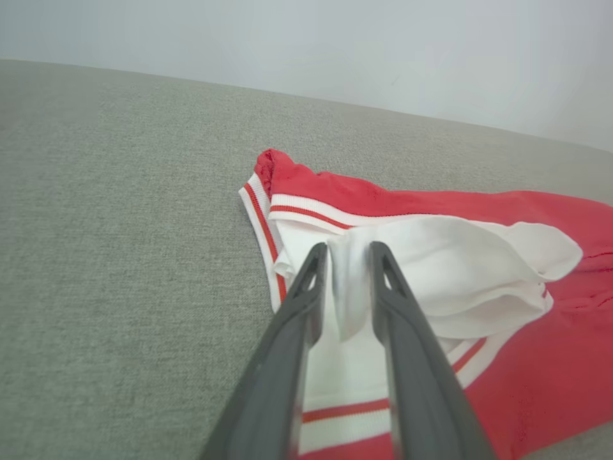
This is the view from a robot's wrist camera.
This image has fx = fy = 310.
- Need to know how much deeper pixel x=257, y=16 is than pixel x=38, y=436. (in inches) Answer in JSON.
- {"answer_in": 13.7}
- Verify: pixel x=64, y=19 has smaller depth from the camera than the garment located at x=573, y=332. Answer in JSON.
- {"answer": false}
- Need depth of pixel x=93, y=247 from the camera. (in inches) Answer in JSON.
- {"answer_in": 6.5}
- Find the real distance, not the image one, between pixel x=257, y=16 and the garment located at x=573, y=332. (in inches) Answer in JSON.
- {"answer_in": 20.8}
